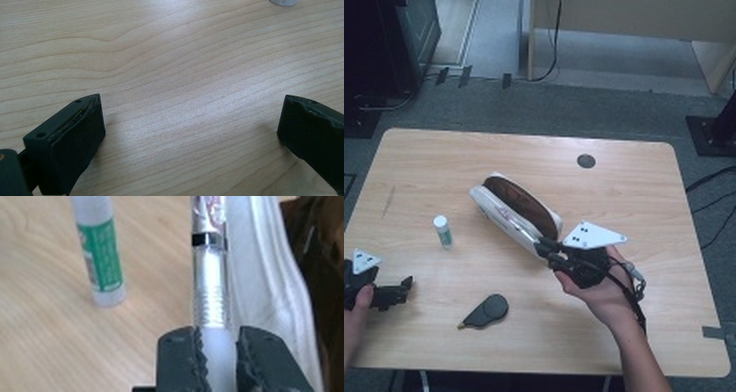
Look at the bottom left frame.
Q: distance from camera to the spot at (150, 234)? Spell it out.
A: Sixteen inches
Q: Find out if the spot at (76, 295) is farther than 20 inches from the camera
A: Nope
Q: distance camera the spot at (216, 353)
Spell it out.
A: Four inches
